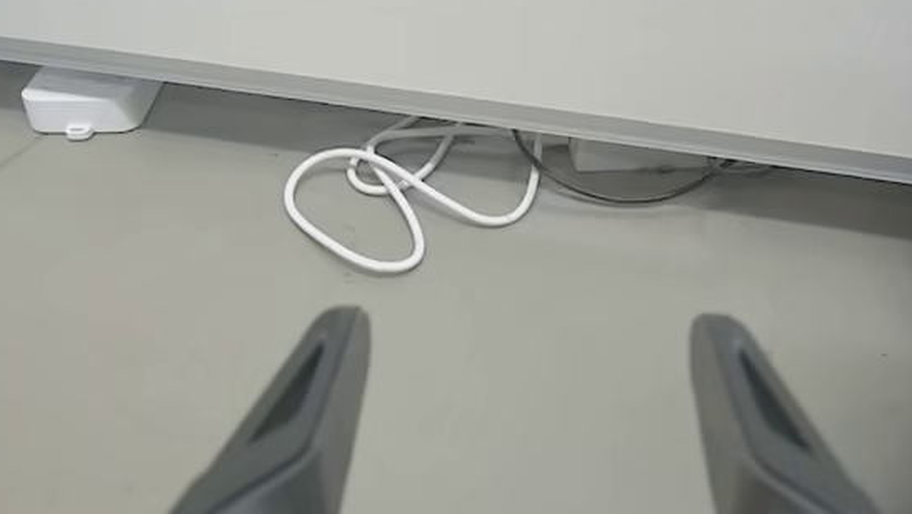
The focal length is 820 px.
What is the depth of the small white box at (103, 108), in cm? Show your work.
Real size ≈ 9.9 cm
Opposite edges: (22, 98), (147, 114)
Apparent size = √((147 − 22)² + (114 − 98)²) = 126 px
Depth = focal length × real size / apparent size = 820 × 9.9 / 126 = 64.4 cm
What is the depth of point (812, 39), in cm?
52.2
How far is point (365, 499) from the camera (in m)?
0.44
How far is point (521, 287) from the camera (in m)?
0.57
